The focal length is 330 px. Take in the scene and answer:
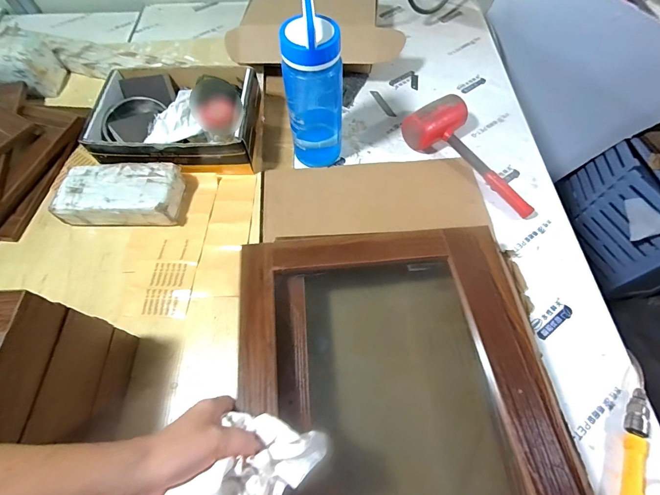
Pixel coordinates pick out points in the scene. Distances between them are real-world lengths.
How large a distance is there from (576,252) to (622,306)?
148.7cm

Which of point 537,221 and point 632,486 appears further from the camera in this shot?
point 537,221

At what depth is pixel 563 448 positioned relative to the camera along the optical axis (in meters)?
0.375

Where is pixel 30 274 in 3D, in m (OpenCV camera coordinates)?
(-0.538, 0.048, 0.596)

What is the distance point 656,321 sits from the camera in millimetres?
1585

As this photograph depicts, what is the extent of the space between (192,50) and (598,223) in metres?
1.479

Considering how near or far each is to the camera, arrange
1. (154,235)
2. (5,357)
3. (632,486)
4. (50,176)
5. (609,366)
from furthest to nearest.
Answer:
(50,176) > (154,235) > (609,366) > (632,486) > (5,357)

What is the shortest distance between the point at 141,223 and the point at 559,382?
753 millimetres

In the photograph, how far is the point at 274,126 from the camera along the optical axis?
799 millimetres

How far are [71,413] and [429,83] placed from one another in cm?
93.3

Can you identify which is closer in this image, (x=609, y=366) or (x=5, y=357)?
(x=5, y=357)

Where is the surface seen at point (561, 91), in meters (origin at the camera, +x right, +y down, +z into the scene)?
(0.761, -0.512, 1.089)

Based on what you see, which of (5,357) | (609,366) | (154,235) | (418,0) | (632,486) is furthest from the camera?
(418,0)

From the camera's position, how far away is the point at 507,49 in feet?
3.394

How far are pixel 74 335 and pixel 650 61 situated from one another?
1.356 meters

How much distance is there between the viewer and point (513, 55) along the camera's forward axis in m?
1.054

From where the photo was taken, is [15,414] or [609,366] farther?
[609,366]

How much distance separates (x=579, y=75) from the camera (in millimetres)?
1006

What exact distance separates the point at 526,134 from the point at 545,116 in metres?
0.627

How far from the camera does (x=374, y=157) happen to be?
724mm

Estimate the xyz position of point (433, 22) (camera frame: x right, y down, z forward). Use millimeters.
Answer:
(297, -644, 950)

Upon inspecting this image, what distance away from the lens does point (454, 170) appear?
69.9cm

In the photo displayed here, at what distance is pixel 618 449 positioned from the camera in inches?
18.02
